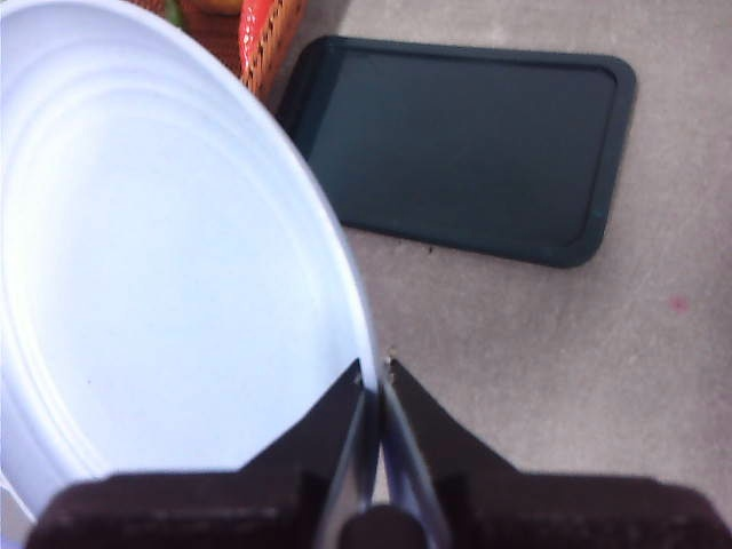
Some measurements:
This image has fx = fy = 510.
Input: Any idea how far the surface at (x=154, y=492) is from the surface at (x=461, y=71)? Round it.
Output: My estimate is 41 centimetres.
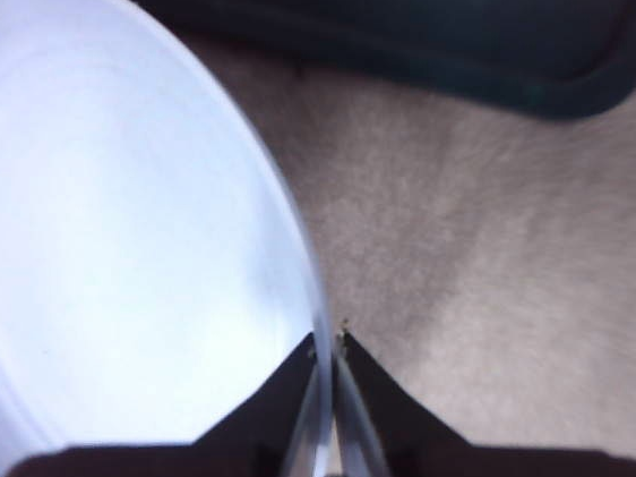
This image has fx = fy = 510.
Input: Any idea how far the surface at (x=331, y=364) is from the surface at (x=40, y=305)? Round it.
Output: My estimate is 13 centimetres.
